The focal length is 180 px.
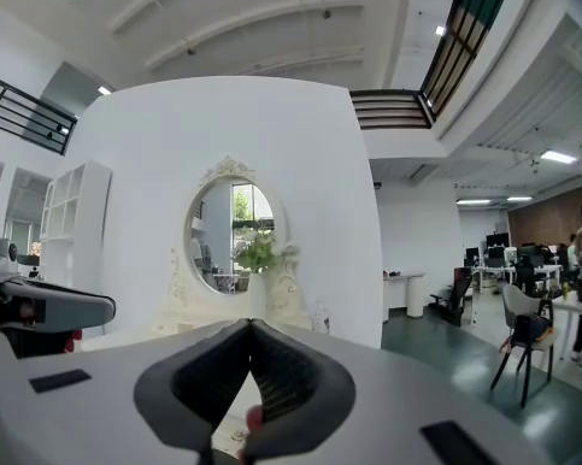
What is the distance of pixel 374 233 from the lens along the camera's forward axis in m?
0.766

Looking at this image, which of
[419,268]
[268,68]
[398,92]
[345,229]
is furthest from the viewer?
[268,68]

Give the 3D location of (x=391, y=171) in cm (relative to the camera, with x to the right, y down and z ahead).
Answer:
(167.7, -98.2, 285.4)

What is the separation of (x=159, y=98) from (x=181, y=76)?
4.140 m

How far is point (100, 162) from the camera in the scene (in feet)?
3.638

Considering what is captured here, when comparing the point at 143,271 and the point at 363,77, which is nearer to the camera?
the point at 143,271

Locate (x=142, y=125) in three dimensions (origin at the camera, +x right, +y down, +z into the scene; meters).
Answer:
(-1.165, -0.889, 1.041)

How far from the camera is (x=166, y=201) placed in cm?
88.5

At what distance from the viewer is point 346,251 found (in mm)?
760

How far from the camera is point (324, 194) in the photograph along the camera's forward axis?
0.796 m

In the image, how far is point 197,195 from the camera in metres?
0.814

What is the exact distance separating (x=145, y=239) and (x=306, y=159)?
1.031m

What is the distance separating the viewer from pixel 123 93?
48.07 inches

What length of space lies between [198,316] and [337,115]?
120.6 cm

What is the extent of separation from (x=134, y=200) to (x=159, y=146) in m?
0.419

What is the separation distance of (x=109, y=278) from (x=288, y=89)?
1794 mm

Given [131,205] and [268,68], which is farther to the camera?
[268,68]

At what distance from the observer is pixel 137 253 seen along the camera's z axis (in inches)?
34.86

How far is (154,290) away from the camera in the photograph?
836mm

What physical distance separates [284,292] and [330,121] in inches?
33.41

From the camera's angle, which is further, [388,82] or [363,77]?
[363,77]

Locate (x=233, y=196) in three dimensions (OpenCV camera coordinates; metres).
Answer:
(-0.273, -0.171, 0.827)

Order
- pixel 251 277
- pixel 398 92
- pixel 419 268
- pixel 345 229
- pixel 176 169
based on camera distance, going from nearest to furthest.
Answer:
pixel 251 277
pixel 345 229
pixel 176 169
pixel 398 92
pixel 419 268
